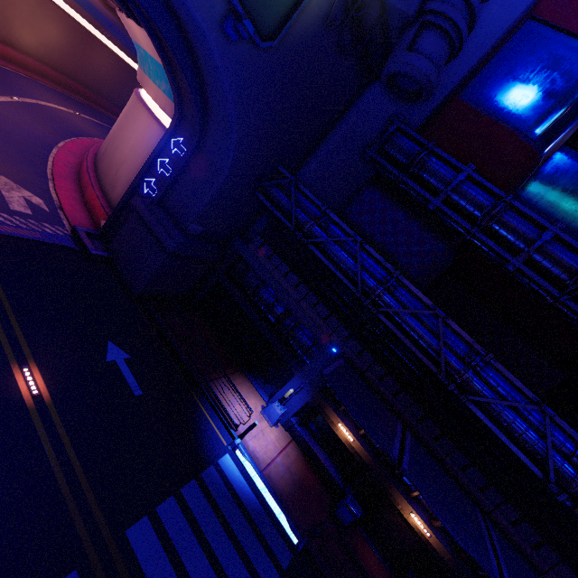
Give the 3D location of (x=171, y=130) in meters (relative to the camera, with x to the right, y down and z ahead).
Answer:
(-6.60, -8.88, 16.19)

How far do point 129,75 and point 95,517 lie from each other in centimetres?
5692

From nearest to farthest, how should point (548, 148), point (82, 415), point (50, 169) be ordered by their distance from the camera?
point (82, 415)
point (548, 148)
point (50, 169)

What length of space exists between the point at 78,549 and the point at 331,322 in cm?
1257

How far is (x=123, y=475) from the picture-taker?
369 inches

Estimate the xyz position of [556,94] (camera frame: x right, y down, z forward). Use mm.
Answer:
(14941, -10859, 16125)

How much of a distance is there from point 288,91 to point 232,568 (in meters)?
19.0

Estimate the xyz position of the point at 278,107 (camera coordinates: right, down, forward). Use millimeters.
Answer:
(-498, -8717, 13844)

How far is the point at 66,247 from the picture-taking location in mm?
15570

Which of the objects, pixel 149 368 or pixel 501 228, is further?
pixel 501 228

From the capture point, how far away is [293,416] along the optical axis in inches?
658

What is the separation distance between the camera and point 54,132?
25.8 m

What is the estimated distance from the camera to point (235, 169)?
48.9ft

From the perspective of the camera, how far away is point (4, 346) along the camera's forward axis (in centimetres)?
977

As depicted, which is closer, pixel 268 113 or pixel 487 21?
pixel 268 113

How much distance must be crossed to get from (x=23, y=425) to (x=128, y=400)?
3300mm

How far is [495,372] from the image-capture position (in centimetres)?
1279

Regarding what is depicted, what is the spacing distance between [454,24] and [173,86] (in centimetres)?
1307

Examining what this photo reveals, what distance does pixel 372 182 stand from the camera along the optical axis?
61.8 feet

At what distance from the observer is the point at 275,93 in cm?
1320

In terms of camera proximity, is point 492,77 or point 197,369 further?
point 492,77

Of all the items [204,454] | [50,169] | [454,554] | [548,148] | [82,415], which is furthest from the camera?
[50,169]

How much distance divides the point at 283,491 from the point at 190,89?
18823 millimetres
